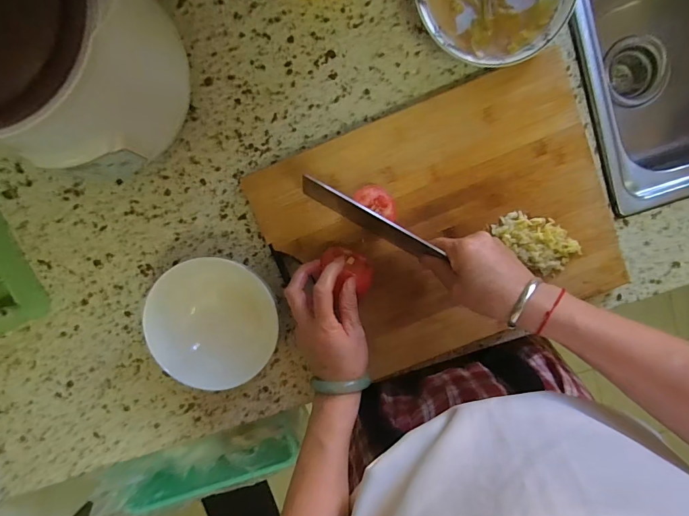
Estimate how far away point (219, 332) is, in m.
0.451
